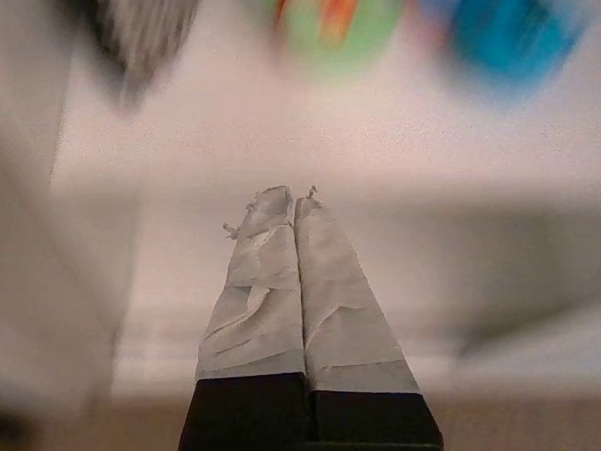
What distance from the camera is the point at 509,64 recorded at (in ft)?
1.391

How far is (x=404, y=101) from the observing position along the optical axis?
18.48 inches

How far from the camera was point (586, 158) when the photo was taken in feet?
1.550

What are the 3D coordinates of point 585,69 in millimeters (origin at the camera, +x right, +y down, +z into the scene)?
(277, -153, 529)

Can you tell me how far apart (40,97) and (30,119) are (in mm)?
25

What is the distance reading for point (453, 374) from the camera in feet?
2.781

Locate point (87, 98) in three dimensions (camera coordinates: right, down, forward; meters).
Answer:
(-0.182, -0.109, 0.412)

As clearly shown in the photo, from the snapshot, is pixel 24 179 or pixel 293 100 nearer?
pixel 24 179

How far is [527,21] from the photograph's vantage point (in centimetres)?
42.2

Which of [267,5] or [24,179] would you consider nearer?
[24,179]

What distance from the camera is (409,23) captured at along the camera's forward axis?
0.523 meters

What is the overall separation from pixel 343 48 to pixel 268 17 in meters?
0.095

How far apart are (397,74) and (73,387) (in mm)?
513

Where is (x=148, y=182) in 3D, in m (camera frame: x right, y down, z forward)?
(-0.119, -0.034, 0.385)

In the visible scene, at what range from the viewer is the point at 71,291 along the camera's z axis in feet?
1.537

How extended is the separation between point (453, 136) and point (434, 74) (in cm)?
7.3

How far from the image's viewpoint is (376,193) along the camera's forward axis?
1.367 ft

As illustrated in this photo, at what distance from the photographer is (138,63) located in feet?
1.272

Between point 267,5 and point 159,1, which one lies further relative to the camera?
point 267,5

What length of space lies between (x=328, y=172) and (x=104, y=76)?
0.213 m

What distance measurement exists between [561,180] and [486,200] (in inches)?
2.89
